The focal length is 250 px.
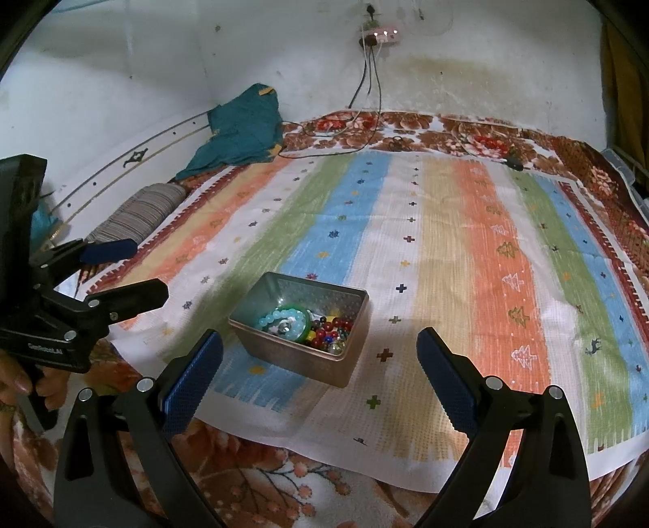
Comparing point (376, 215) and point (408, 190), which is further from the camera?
point (408, 190)

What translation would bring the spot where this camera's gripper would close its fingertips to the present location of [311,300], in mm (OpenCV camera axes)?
(-17, 10, 202)

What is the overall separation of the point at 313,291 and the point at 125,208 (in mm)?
807

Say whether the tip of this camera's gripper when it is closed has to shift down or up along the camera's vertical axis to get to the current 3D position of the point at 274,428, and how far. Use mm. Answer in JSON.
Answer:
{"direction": "down", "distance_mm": 114}

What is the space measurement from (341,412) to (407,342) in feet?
0.387

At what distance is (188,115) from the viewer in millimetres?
1016

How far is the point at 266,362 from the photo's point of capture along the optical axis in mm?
294

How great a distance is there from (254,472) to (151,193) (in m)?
0.898

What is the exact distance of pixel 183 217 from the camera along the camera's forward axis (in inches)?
26.30

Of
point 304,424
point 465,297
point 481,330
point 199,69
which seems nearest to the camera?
point 304,424

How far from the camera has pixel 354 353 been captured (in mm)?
257

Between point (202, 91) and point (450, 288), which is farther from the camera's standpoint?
point (202, 91)

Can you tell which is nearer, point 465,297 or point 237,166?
point 465,297

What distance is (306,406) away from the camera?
0.739 ft

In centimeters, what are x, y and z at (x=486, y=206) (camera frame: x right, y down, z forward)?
(37.0, -13.5, 46.8)

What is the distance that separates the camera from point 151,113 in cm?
81.8

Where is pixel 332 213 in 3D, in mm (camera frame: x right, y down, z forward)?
(20, -114, 538)

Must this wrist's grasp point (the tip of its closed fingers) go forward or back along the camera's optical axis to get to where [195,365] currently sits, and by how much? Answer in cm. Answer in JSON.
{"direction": "back", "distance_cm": 4.7}

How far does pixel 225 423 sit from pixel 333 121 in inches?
45.99

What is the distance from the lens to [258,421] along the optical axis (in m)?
0.201

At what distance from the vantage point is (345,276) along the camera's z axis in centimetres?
39.3

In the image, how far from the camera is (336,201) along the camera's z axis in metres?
0.570

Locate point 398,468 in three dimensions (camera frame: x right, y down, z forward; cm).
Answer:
(6.9, 18.6, 16.5)

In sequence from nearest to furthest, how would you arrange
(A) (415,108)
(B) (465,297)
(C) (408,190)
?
(B) (465,297), (C) (408,190), (A) (415,108)

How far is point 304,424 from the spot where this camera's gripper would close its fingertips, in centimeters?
13.5

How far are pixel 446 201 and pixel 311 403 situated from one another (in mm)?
490

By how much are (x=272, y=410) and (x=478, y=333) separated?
265 mm
